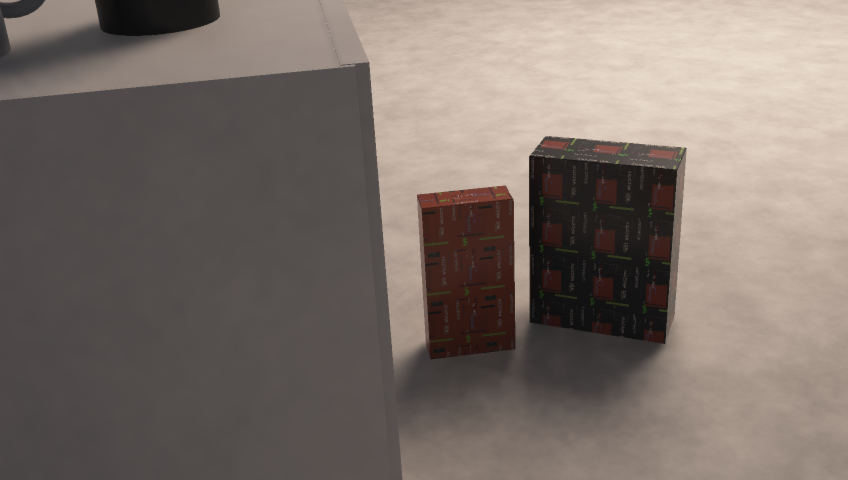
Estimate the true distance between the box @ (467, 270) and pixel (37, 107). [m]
0.579 meters.

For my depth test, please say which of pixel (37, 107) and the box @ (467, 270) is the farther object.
The box @ (467, 270).

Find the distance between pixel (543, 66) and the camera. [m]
2.074 meters.

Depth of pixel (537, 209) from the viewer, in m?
1.059 meters.

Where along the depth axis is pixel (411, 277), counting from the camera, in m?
1.244 meters.

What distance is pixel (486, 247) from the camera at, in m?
1.017 meters.

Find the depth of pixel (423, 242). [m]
1.004 meters.

